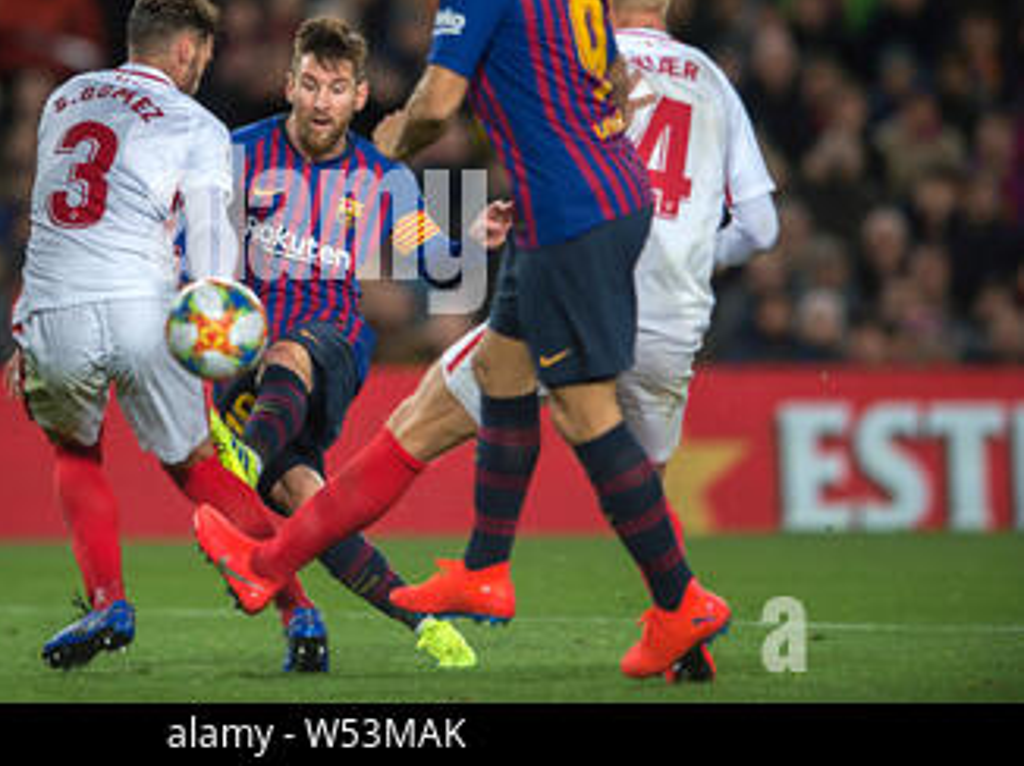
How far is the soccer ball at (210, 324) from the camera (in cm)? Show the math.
Endpoints: (165, 329), (268, 329)
Real size ≈ 28.3 cm
Apparent size = 268 - 165 = 103 px
Focal length ≈ 4530 px
Distance from the camera = focal length · real size / apparent size = 4530 · 28.3 / 103 = 1244.7 cm
